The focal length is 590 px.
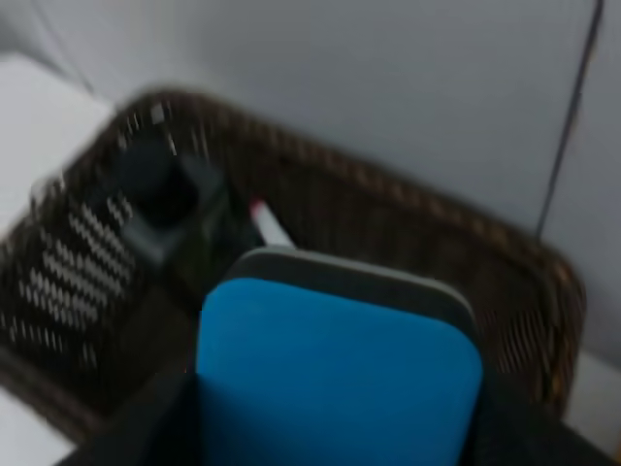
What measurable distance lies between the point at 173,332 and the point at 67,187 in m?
0.115

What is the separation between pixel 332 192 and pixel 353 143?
0.032 meters

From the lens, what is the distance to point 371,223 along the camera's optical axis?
357 millimetres

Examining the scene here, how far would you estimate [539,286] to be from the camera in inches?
11.87

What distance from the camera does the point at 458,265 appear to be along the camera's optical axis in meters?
0.339

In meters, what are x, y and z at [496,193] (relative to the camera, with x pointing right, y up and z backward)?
(0.096, 0.021, -0.310)

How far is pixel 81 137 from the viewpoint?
20.09 inches

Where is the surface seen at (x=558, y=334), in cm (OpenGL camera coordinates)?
(11.7, -4.8, -28.3)

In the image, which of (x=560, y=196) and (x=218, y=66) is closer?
(x=560, y=196)

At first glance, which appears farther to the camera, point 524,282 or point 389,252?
point 389,252

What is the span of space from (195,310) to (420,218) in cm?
14.9

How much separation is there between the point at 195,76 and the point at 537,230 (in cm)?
24.4

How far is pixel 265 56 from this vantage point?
1.120 feet

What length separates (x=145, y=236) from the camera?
31.3cm

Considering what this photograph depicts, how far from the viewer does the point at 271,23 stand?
12.41 inches

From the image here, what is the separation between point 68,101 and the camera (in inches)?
21.03

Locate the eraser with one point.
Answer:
[335, 373]
